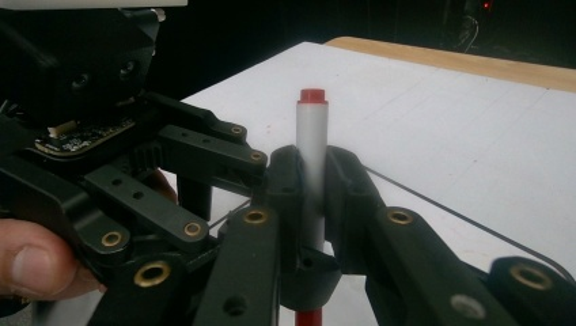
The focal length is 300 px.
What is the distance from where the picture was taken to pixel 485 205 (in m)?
0.215

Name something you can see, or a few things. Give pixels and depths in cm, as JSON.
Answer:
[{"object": "red-capped marker", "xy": [310, 136], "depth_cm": 10.0}]

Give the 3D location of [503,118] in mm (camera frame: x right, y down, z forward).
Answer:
(211, -43, 287)

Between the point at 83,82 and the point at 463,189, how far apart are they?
25.2cm

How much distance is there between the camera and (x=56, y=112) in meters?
0.111

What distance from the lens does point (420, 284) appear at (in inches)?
2.02

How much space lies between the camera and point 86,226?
9.7 centimetres

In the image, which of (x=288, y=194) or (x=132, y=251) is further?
(x=132, y=251)

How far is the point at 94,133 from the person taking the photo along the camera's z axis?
12.1cm

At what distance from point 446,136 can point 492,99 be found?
8.6 centimetres

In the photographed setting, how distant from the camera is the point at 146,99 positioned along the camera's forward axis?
14.9 cm

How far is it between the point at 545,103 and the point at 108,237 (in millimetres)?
381

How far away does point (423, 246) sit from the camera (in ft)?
0.200

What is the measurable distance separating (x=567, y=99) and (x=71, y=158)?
0.405 m

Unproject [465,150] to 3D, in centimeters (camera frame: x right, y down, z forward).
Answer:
(16.0, -1.1, 26.4)

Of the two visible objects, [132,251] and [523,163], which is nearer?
[132,251]

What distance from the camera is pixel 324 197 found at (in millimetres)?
96

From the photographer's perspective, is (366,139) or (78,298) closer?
(78,298)
